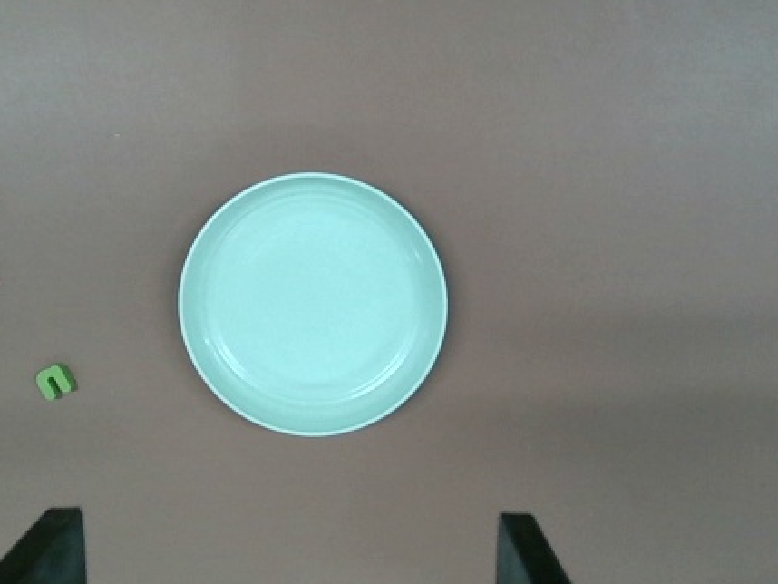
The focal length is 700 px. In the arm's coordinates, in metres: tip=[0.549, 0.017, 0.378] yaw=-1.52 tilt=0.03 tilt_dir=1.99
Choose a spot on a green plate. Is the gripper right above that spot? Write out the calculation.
Green plate: pixel (312, 303)
Going straight down, the gripper lands at: (338, 289)
Gap right in the image: about -0.020 m
Gap up in the image: about -0.011 m
Image right, in the arm's axes = (cos(yaw), sin(yaw)) = (cos(-1.52), sin(-1.52)) = (0.051, -0.999)
Image up, in the arm's axes = (-sin(yaw), cos(yaw)) = (0.999, 0.051)
Move = gap right * image right + gap up * image up = -0.020 * (0.051, -0.999) + (-0.011) * (0.999, 0.051) = (-0.012, 0.019) m
New position = tip + move = (0.549, 0.017) + (-0.012, 0.019) = (0.537, 0.036) m
Distance to move = sqrt((-0.012)^2 + 0.019^2) = 0.022 m
Lined up (within 0.02 m)? 0.022 >= 0.02, so no
